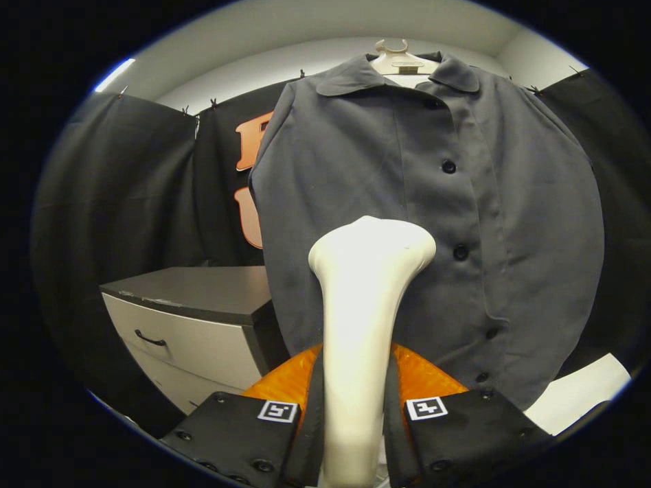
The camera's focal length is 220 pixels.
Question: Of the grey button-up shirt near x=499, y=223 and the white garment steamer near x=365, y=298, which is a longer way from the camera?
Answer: the grey button-up shirt

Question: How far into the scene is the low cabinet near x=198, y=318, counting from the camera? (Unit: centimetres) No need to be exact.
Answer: 26 centimetres

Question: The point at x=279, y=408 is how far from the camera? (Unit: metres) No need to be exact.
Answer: 0.06 metres

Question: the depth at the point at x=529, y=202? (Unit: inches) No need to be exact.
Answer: 7 inches

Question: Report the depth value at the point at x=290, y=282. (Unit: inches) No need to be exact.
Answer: 9 inches

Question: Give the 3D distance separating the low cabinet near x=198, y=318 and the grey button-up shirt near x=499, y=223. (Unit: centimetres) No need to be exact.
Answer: 40 centimetres

